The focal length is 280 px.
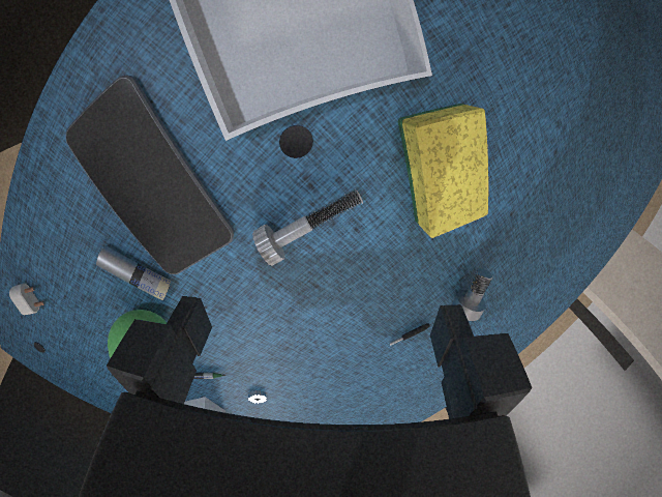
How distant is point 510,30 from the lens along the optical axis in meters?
0.154

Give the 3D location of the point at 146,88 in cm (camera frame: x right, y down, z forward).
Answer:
(-11.8, -10.2, 13.3)

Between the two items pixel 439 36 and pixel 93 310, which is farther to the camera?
pixel 93 310

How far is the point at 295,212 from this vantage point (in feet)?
0.682

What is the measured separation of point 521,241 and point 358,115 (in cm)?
25.5

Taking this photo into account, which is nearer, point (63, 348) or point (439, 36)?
point (439, 36)

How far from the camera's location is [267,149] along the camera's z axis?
0.178m

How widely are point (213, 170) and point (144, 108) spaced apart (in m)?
0.065

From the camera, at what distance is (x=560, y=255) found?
0.335 metres

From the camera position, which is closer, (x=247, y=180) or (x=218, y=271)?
(x=247, y=180)

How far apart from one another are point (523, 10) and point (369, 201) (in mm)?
233

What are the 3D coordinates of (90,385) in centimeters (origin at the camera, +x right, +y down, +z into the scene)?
(-34.4, 19.6, 26.6)

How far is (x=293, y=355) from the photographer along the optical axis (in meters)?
0.299

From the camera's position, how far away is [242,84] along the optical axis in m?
0.148

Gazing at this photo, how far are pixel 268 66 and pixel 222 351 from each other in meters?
0.266

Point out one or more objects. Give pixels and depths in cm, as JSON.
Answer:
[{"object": "plug", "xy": [411, 333], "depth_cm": 31.8}, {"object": "phone", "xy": [147, 177], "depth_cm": 15.8}, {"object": "sponge", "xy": [447, 166], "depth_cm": 18.1}, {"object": "bolt", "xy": [299, 228], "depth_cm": 19.3}, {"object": "battery", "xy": [132, 272], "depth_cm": 18.3}, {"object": "coin", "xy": [296, 141], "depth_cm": 17.7}]

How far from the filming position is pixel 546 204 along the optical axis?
269 mm

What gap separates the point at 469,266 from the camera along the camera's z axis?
28.7 cm
